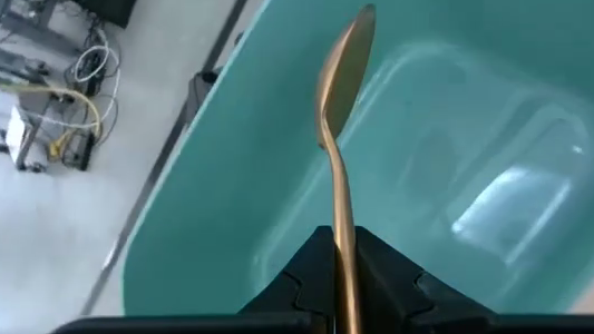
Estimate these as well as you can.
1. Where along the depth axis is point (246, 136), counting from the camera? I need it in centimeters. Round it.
about 17 centimeters
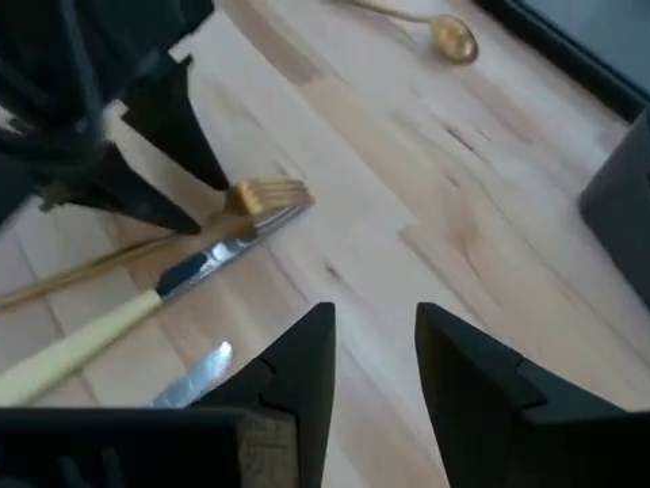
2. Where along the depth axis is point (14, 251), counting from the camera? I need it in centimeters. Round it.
about 27 centimeters
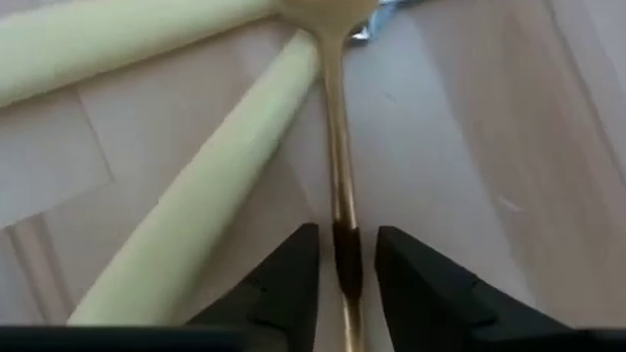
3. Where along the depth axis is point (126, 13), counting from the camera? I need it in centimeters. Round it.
about 9 centimeters
